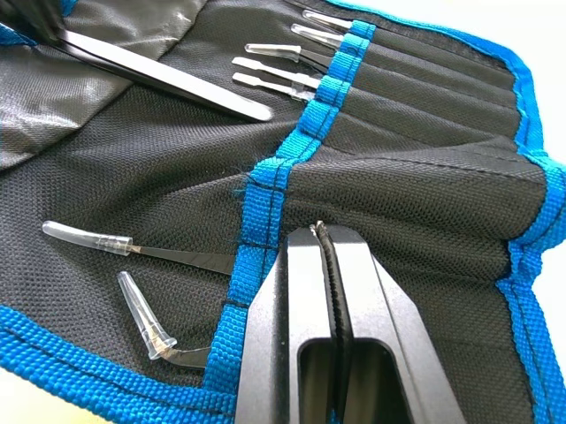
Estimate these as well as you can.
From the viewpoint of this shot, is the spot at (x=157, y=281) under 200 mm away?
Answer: yes
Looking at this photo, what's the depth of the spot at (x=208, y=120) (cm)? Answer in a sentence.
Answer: From where the picture was taken, the spot at (x=208, y=120) is about 13.1 cm away.
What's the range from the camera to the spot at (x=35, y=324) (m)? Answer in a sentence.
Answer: The camera is separated from the spot at (x=35, y=324) by 0.084 m.
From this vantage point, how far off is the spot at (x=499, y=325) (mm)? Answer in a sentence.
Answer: Looking through the camera, the spot at (x=499, y=325) is about 97 mm away.
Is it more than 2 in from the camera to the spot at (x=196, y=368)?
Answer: yes
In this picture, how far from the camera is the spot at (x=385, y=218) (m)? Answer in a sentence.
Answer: The camera is separated from the spot at (x=385, y=218) by 0.104 m.
